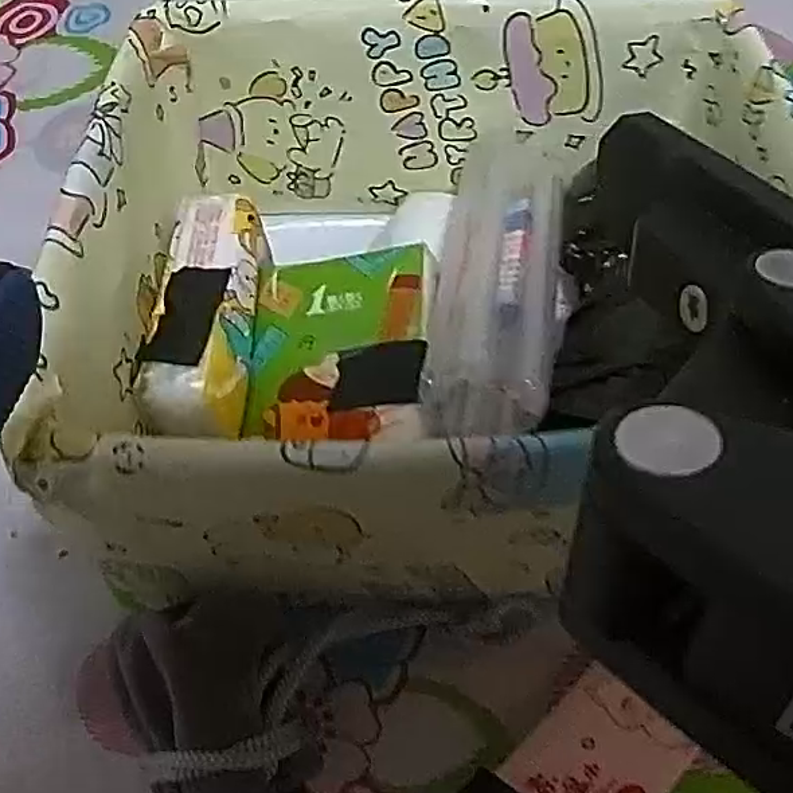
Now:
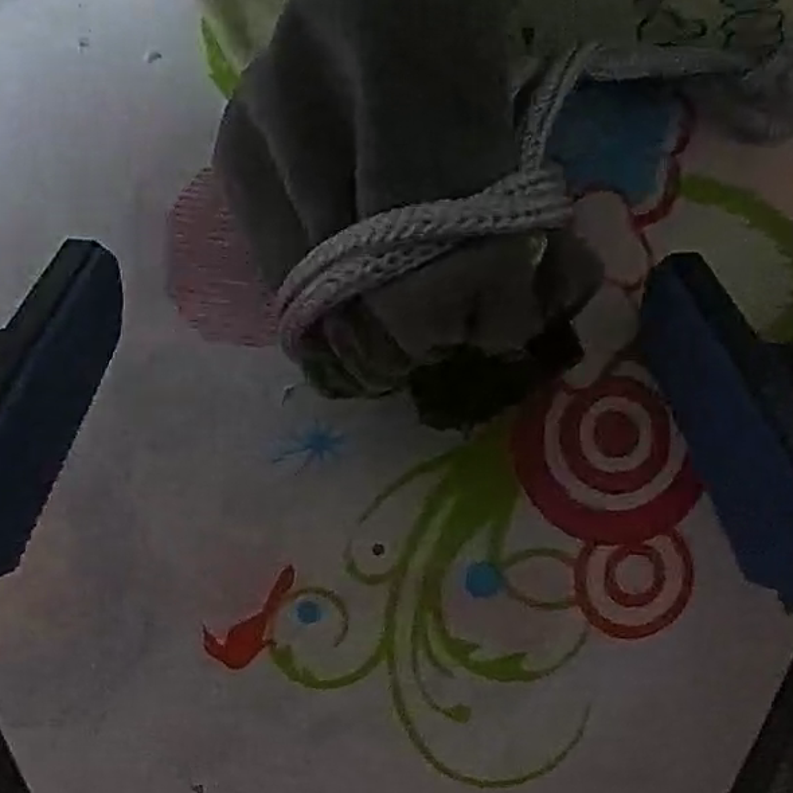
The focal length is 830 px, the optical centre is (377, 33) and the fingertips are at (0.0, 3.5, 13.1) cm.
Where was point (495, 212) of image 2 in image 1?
[244, 757]
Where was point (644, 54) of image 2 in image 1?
[380, 619]
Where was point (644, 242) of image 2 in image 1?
[376, 717]
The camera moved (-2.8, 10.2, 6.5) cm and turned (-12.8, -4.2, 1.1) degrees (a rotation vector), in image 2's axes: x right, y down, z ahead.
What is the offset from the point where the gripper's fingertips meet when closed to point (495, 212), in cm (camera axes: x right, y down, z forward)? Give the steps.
Same point in image 1: (244, 757)
Lens distortion: too large to triangulate
Depth by eye ≈ 8.9 cm
Right of the camera = (x - centre x) * depth / focal length = (495 - 377) * 8.9 / 830 = 1.3 cm
Down from the camera = (y - centre y) * depth / focal length = (212 - 33) * 8.9 / 830 = 1.9 cm
From the fingertips = (right, down, depth) - fingertips = (1.3, 1.9, 8.9) - (0.0, 3.5, 13.1) = (1.3, -1.6, -4.2) cm
Is that point where the fingertips would close? no
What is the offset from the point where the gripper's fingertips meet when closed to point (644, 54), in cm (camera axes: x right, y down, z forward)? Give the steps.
Same point in image 1: (380, 619)
Lens distortion: too large to triangulate
Depth by eye ≈ 14.1 cm
Right of the camera ≈ 4.7 cm
Down from the camera ≈ 0.4 cm
From the fingertips = (right, down, depth) - fingertips = (4.7, 0.4, 14.1) - (0.0, 3.5, 13.1) = (4.7, -3.1, 1.0) cm
Is that point where the fingertips would close? no
